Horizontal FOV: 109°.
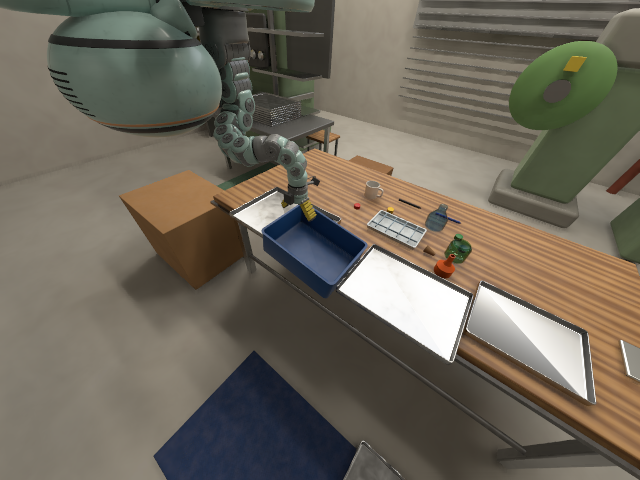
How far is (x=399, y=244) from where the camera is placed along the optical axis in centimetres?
120.9

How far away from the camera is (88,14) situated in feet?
1.397

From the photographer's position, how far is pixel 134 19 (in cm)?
44.4

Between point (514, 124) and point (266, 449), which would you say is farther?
point (514, 124)

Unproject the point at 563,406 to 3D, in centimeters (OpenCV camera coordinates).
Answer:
(76.6, 52.4, 71.4)

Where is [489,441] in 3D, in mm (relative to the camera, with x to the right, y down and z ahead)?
(930, 1106, 1246)

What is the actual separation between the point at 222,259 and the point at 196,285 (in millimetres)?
278

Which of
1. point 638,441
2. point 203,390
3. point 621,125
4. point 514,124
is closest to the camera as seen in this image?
point 638,441

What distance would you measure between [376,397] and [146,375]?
1.412 m

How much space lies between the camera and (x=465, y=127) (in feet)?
13.549

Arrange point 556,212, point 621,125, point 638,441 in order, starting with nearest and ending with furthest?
point 638,441
point 621,125
point 556,212

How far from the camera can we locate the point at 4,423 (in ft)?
3.960

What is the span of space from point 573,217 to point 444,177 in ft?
4.854

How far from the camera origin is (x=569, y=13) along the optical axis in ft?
9.145

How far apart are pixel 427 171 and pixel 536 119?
4.475 ft

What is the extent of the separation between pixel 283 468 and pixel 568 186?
366.2 cm

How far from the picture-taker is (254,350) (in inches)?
60.21

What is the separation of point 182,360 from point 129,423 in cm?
35.1

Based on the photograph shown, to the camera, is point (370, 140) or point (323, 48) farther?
point (370, 140)

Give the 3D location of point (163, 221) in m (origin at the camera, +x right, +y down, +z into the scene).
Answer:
(-1.030, -0.122, 1.494)

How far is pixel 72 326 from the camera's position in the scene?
158.8 cm

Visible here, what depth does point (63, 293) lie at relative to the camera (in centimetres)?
176.6

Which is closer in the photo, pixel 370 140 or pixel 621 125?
pixel 621 125
